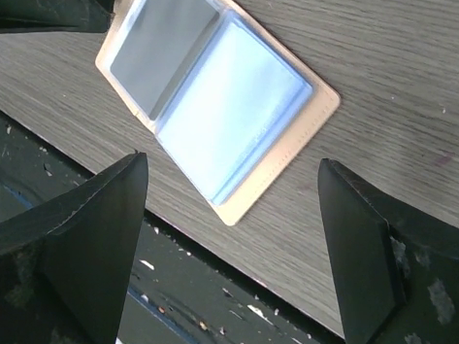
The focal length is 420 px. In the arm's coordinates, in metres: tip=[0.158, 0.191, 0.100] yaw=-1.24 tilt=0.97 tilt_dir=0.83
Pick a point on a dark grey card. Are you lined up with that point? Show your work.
Dark grey card: pixel (173, 27)
Where the gripper would land, going straight down: (326, 141)
Error right in the image ≈ -0.102 m
Error up in the image ≈ 0.066 m
Image right, in the arm's axes = (cos(yaw), sin(yaw)) = (cos(-1.24), sin(-1.24)) = (0.325, -0.946)
Image up, in the arm's axes = (-sin(yaw), cos(yaw)) = (0.946, 0.325)
Move = error right * image right + error up * image up = -0.102 * (0.325, -0.946) + 0.066 * (0.946, 0.325) = (0.029, 0.118) m
Goal = tip + move = (0.158, 0.191) + (0.029, 0.118) = (0.187, 0.309) m
Distance to move = sqrt(0.029^2 + 0.118^2) = 0.122 m
Lined up (within 0.02 m)? 0.122 >= 0.02, so no
